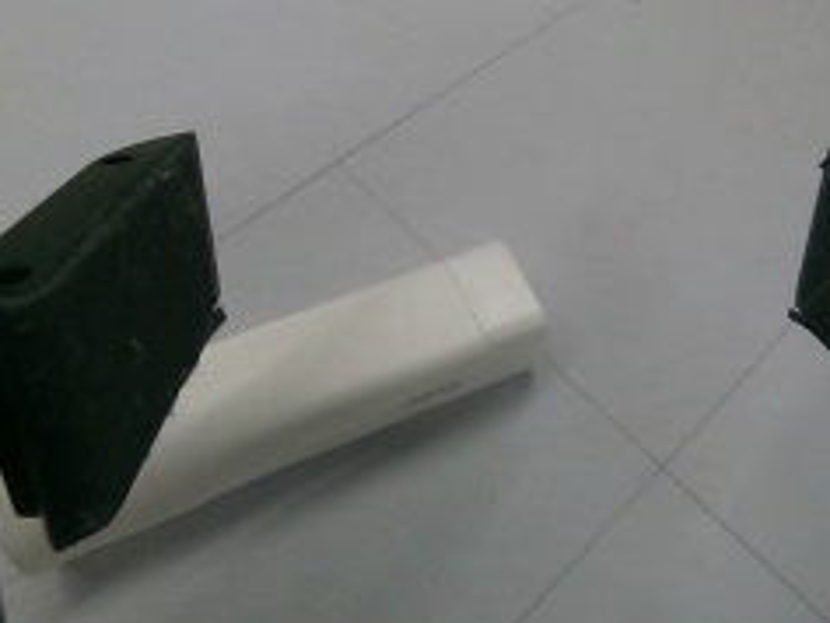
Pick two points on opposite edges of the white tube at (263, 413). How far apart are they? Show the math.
Real size ≈ 2.1 cm
Edge pixels: (232, 339), (284, 462)
Size in the image = √((284 - 232)² + (462 - 339)²) = 134 px
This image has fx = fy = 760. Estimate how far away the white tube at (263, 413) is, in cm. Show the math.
Distance = focal length · real size / size in the image = 760 · 2.1 / 134 = 11.9 cm
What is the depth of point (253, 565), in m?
0.123
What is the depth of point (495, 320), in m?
0.127
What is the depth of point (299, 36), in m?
0.189
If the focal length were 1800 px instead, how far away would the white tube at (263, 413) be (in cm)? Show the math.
Distance = focal length · real size / size in the image = 1800 · 2.1 / 134 = 28.2 cm
